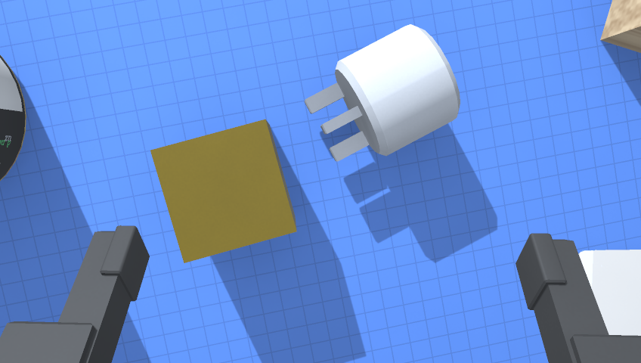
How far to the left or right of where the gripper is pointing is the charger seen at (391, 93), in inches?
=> 0.8 inches right
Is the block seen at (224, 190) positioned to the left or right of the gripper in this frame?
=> Left
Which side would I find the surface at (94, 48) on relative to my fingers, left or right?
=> Left
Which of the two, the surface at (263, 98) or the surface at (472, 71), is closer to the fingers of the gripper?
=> The surface at (263, 98)
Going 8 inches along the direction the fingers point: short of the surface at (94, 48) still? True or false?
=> False
